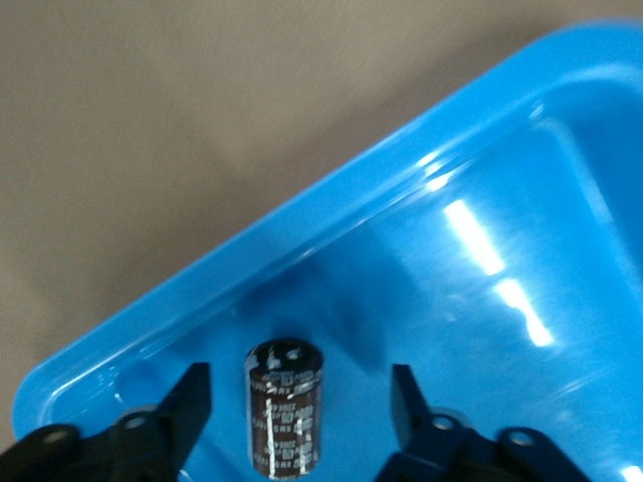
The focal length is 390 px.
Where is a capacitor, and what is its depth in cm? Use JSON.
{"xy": [285, 406], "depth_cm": 13.4}
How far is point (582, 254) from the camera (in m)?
0.143
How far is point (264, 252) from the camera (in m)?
0.118
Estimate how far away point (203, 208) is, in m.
0.148
